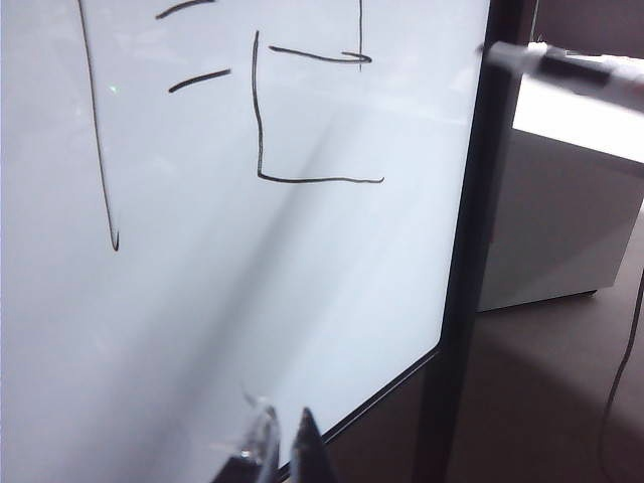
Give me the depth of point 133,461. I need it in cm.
25.4 cm

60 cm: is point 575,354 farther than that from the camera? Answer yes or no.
yes

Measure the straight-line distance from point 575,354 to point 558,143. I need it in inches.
33.4 in

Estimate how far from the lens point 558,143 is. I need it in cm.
76.2 cm

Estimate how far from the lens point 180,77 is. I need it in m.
0.191 m

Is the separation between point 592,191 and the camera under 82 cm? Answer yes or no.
no

